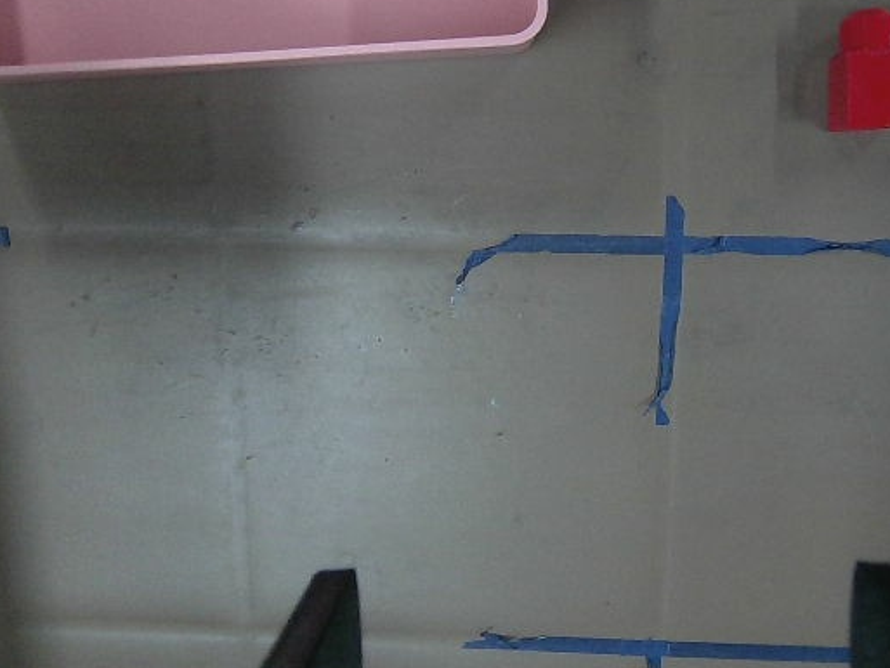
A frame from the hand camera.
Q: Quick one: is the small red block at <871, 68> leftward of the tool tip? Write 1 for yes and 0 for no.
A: 0
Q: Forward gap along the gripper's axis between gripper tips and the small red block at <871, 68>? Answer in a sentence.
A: The approach-axis offset between the TCP and the small red block at <871, 68> is 23.8 centimeters.
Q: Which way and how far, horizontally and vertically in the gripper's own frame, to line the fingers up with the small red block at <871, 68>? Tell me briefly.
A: Shift 14.2 centimeters right and 14.2 centimeters up.
